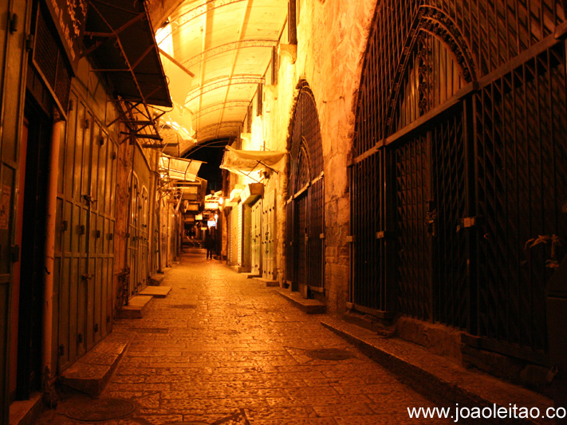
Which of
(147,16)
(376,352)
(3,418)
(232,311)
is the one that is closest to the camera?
(3,418)

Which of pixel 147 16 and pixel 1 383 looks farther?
pixel 147 16

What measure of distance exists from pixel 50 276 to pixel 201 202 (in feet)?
84.2

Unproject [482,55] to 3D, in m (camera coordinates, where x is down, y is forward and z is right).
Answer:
(-1.44, 4.11, 1.82)

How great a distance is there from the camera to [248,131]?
22.7m

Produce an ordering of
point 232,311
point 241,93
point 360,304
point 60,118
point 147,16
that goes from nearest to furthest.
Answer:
point 60,118 < point 147,16 < point 360,304 < point 232,311 < point 241,93

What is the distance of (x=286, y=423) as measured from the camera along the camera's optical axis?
344 cm

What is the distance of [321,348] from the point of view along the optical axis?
238 inches

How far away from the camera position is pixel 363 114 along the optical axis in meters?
7.28

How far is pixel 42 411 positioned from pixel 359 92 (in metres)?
6.20

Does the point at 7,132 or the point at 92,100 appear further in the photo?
the point at 92,100

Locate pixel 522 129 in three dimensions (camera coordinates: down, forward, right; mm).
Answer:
(-672, 3640, 1936)

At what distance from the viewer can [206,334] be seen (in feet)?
22.1

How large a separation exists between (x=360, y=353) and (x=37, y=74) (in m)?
4.72

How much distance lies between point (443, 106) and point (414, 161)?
1.16m

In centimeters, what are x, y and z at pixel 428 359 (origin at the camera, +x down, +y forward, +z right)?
(149, 454, 147)

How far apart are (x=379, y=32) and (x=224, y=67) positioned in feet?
37.2

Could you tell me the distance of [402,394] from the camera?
421 cm

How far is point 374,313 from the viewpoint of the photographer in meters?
6.37

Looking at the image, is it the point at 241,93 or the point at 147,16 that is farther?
the point at 241,93

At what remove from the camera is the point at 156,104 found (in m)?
6.80

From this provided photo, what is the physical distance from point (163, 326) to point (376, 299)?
347 centimetres

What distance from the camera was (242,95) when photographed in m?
20.8
